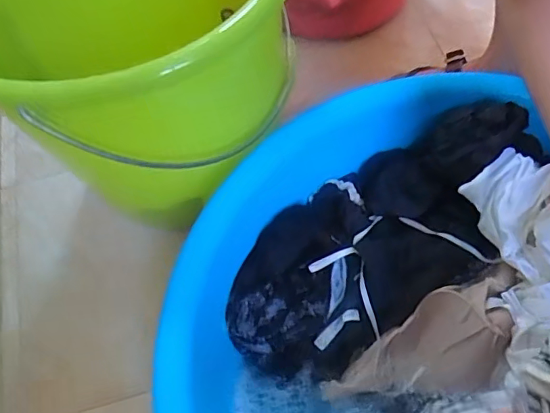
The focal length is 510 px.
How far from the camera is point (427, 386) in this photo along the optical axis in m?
0.440

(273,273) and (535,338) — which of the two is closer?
(535,338)

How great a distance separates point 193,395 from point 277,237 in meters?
0.154

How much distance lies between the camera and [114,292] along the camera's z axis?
1.946 ft

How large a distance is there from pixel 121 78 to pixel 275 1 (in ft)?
0.409

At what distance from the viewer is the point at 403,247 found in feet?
1.484

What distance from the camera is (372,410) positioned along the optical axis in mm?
448

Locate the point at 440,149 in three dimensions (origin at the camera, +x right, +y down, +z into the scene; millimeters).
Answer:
(153, -53, 467)

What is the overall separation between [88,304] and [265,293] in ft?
0.783

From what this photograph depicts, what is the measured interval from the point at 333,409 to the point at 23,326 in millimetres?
354

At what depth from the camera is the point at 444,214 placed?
0.462 meters

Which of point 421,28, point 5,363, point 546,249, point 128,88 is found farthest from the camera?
point 421,28

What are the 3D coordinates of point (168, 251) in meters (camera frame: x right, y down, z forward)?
(-0.122, 0.052, 0.593)

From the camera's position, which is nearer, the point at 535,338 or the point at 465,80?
the point at 535,338

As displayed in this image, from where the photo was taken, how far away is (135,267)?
0.596 meters

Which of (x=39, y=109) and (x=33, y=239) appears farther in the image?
(x=33, y=239)

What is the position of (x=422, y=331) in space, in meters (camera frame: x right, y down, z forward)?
(0.129, 0.109, 0.442)

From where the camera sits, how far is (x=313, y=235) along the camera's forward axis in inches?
19.27

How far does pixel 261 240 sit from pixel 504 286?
22.1cm

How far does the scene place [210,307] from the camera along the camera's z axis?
0.461 meters

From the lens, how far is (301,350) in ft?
1.535

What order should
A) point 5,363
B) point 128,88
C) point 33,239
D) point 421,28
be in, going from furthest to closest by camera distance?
point 421,28 > point 33,239 > point 5,363 > point 128,88

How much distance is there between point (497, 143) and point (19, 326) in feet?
1.726
